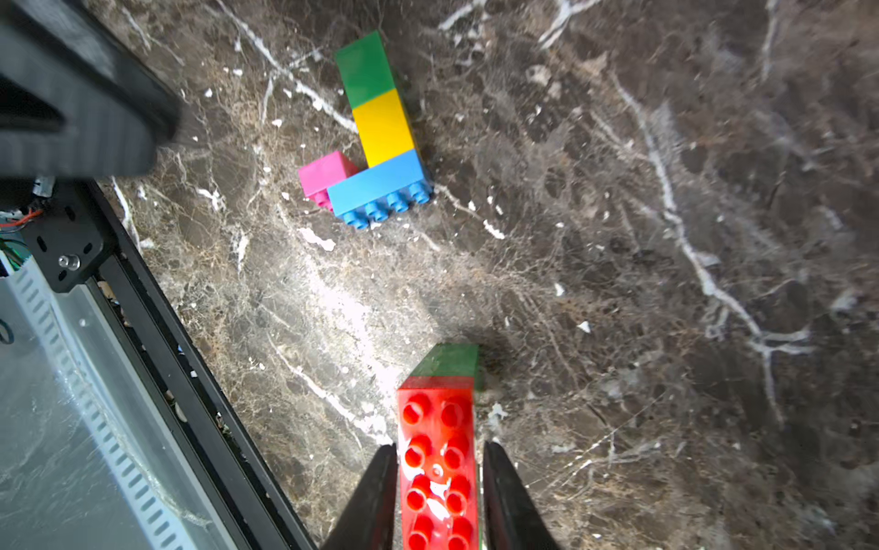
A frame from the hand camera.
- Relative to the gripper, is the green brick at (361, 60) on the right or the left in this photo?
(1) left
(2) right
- 1
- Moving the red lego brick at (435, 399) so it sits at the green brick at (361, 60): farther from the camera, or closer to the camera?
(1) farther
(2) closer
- 1
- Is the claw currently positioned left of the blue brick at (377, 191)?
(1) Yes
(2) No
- 2
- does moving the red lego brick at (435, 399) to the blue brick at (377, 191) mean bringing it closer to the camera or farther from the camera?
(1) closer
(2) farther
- 2
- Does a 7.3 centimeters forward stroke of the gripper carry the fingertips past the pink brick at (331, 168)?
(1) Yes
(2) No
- 2
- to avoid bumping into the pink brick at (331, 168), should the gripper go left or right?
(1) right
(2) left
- 1
